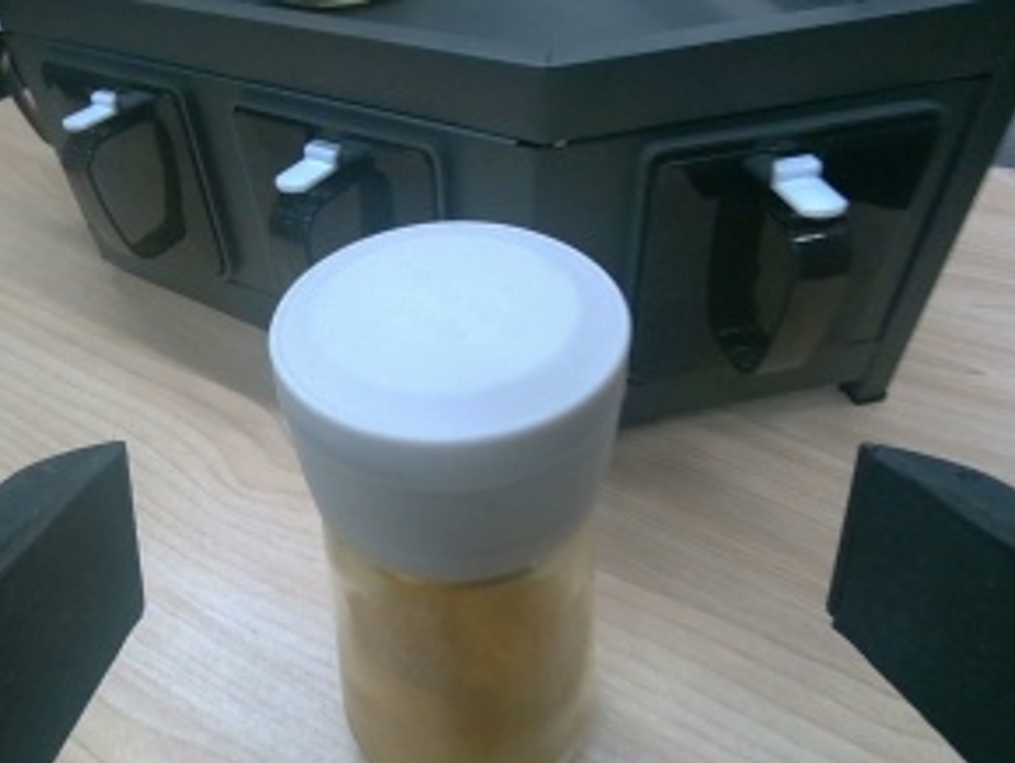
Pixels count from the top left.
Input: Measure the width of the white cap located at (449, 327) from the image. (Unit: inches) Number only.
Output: 2
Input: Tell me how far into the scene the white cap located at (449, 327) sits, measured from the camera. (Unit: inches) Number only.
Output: 5
